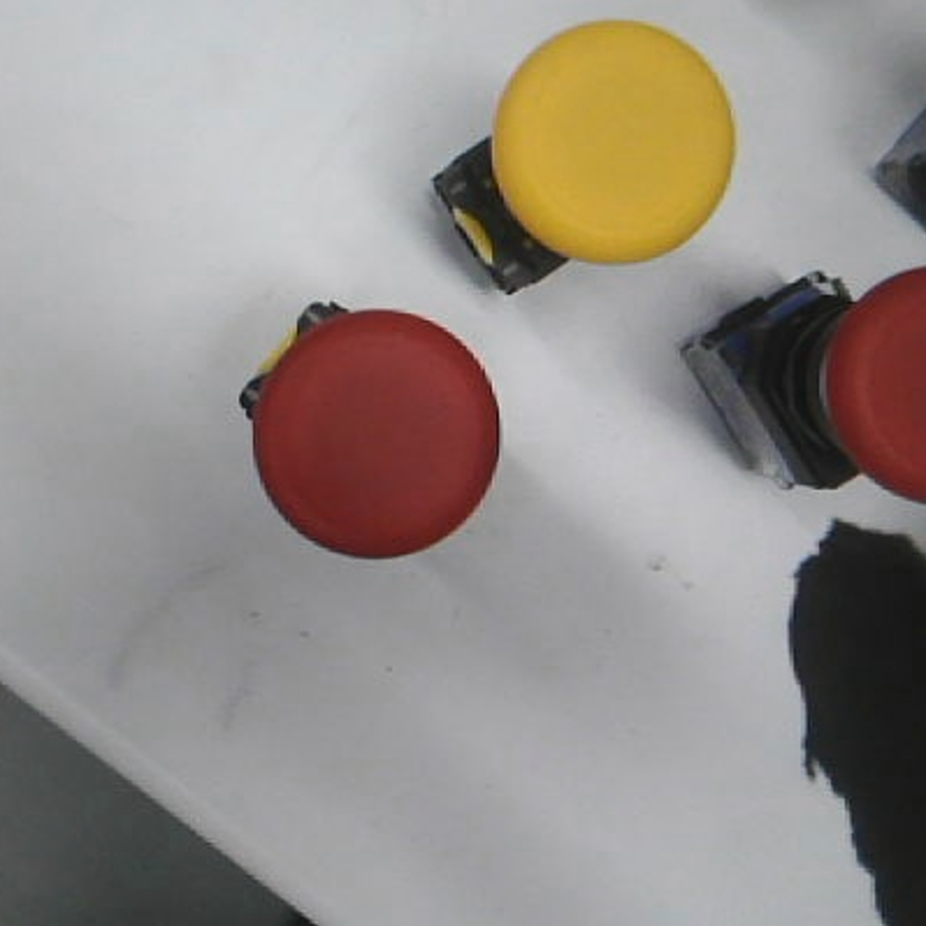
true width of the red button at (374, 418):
3.7 cm.
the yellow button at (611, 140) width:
3.8 cm.
